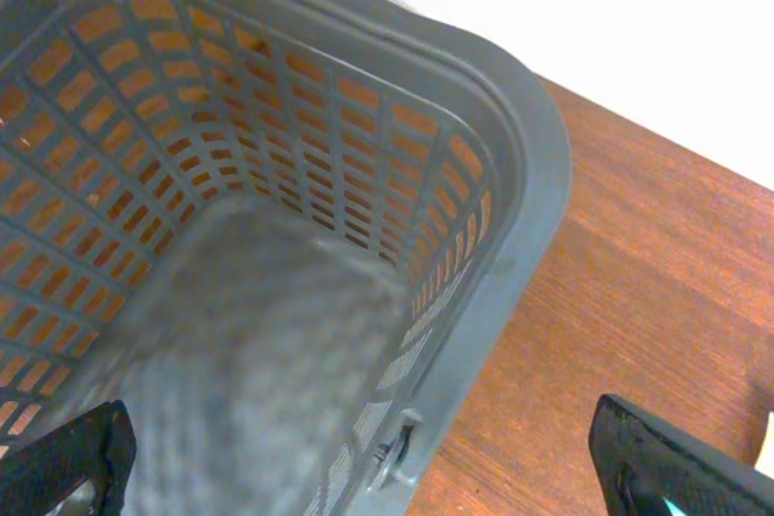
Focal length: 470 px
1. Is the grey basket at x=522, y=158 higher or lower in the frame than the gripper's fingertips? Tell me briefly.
The grey basket at x=522, y=158 is higher in the frame.
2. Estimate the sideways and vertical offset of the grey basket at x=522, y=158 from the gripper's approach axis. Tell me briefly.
You'd move 2.5 in right and 1.0 in up.
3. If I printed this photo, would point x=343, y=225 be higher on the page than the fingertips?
Yes.
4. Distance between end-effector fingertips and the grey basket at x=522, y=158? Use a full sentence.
The Euclidean distance from the gripper fingertips to the grey basket at x=522, y=158 is 5.3 in.
